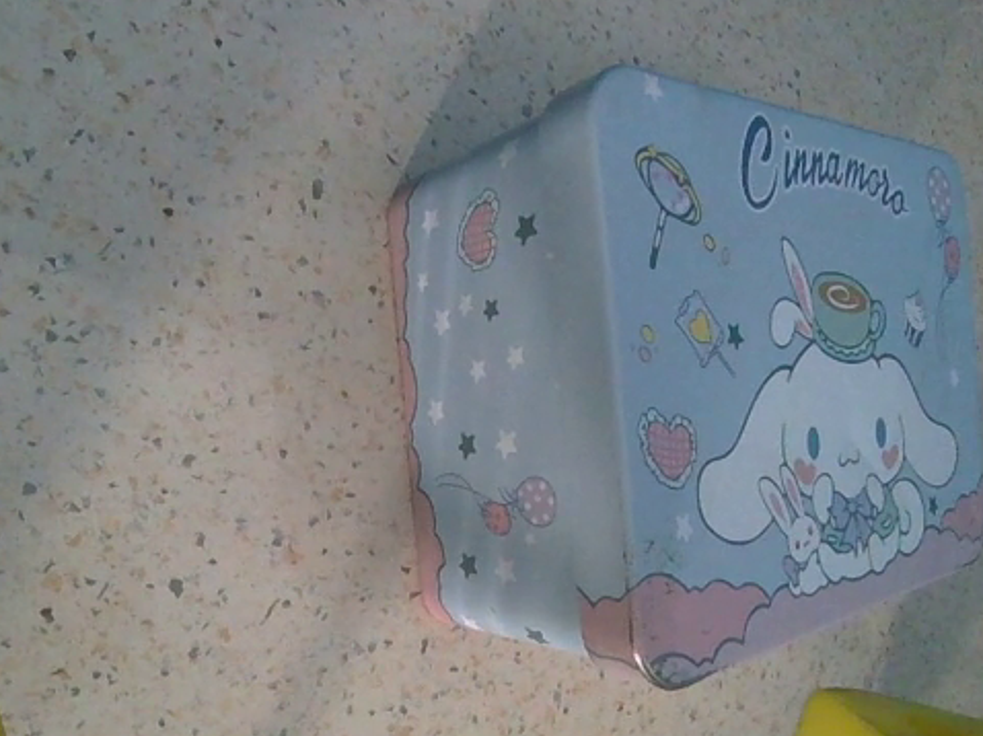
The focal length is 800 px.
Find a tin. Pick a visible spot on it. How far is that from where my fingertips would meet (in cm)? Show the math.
Where the fingertips would meet: at (395, 726), depth ≈ 9.3 cm
Tin: at (694, 373), depth ≈ 17.0 cm
Forward = object depth − fingertip depth = 17.0 − 9.3 = 7.7 cm
Right of the fingertips ≈ 6.5 cm
Down from the fingertips ≈ -4.7 cm
Distance = √(forward² + right² + down²) = √(7.7² + 6.5² + (-4.7)²) = 11.1 cm
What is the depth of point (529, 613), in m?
0.183
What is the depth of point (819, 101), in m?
0.354
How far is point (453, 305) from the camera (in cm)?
19.9
